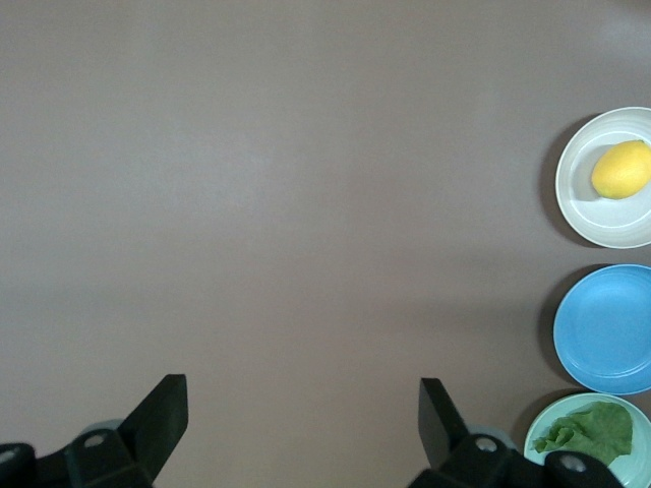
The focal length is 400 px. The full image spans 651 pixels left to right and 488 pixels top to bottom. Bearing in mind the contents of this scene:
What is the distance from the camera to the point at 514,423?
616 mm

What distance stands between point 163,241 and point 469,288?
1.573 feet

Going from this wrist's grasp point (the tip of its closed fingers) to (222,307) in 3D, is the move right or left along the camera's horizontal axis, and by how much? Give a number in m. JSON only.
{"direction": "left", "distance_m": 0.158}

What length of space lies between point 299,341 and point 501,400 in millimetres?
331

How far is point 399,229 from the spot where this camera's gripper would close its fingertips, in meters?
0.458

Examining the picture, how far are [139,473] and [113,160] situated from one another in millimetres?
626

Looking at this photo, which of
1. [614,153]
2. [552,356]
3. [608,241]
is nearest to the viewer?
[614,153]

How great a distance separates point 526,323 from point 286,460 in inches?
17.31

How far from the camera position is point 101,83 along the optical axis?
23.49 inches

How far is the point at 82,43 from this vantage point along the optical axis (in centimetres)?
59.2

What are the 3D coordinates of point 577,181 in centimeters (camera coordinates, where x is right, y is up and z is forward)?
(36.1, 9.7, 56.7)

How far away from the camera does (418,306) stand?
0.607 metres

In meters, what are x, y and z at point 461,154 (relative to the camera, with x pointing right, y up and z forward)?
(0.196, 0.140, 0.582)

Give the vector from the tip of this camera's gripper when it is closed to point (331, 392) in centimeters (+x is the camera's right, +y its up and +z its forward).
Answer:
(1.4, -16.8, 46.2)

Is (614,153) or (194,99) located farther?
(194,99)

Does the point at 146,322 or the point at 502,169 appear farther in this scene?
the point at 146,322

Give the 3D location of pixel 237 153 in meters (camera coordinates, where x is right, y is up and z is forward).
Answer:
(-0.138, 0.145, 0.598)

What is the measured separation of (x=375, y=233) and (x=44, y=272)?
21.03 inches

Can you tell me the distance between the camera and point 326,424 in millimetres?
631

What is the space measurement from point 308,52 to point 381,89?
12.1 centimetres

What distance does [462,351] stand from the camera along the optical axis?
2.001 feet

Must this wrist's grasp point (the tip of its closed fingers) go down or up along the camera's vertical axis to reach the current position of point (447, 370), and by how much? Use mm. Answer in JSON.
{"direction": "down", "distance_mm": 129}

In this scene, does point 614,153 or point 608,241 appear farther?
point 608,241

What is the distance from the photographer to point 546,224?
58.5 cm

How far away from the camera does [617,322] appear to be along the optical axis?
58.5cm

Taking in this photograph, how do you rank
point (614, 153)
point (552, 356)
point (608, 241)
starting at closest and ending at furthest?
point (614, 153), point (608, 241), point (552, 356)

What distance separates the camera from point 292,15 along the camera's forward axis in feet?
1.885
